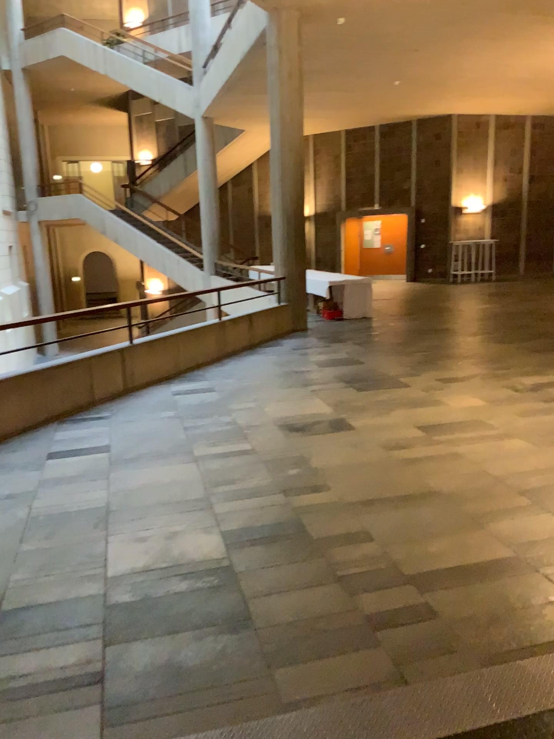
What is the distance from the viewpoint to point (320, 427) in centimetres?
498

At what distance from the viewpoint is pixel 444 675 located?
7.19 feet

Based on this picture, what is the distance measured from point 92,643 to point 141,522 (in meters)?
1.03

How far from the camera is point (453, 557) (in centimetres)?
298

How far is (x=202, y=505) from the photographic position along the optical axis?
11.9 feet

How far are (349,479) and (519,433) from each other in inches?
62.4

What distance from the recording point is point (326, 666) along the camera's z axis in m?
2.27

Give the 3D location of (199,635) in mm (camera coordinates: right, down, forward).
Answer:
(-309, 1103, 2471)

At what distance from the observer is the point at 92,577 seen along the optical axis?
9.52ft

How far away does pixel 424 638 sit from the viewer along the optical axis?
2406 mm

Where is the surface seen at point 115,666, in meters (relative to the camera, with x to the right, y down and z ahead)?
(-0.60, 1.14, 2.30)

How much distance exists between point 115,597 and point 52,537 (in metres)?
0.76

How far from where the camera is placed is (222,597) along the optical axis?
272 cm

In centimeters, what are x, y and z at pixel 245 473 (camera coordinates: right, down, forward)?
(-20, 75, 410)

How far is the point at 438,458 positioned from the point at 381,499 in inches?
31.3

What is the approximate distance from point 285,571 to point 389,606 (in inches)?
20.8

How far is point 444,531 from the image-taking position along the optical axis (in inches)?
127
